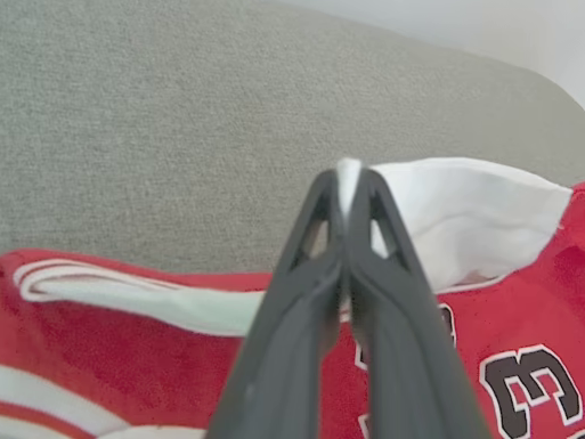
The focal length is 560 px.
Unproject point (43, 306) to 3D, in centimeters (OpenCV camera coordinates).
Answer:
(-7.8, 2.6, 18.5)

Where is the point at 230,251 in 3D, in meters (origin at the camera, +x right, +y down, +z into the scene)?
(-0.026, 0.013, 0.237)

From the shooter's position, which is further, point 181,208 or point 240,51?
point 240,51

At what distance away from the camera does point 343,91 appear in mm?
356

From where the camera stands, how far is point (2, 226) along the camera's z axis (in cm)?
19.5

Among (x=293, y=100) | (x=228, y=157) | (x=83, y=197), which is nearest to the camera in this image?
(x=83, y=197)

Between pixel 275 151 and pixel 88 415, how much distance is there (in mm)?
151

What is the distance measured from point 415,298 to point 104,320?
142 millimetres

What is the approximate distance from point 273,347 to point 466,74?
475 mm

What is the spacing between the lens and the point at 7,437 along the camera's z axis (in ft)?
0.545

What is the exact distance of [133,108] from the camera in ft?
0.829

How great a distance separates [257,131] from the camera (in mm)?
287

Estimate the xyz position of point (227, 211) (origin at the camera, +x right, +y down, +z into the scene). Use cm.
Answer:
(-2.9, -0.4, 24.8)

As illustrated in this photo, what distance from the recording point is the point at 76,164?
22.2 centimetres

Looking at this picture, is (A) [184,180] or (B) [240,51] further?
(B) [240,51]

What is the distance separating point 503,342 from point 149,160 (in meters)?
0.200

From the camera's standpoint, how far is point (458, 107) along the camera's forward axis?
0.438 meters

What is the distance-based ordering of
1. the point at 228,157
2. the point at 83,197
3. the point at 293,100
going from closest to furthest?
the point at 83,197 < the point at 228,157 < the point at 293,100

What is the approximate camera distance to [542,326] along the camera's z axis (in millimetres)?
319

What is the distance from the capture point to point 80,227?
0.209 metres

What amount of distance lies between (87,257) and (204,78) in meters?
0.125

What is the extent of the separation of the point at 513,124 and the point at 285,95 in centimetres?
26.0

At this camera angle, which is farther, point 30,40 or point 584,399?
point 584,399
